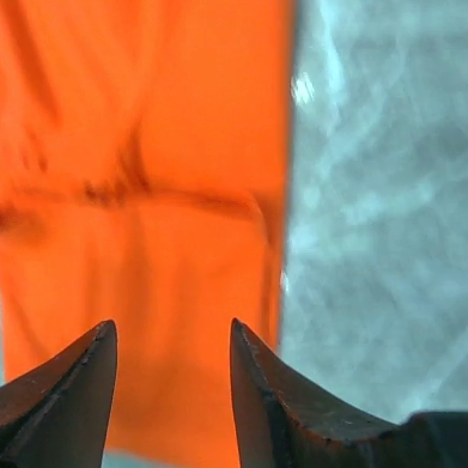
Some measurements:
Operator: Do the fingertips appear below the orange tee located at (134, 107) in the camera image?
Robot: Yep.
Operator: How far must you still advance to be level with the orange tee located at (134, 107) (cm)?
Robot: 16cm forward.
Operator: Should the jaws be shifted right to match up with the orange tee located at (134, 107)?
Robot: nope
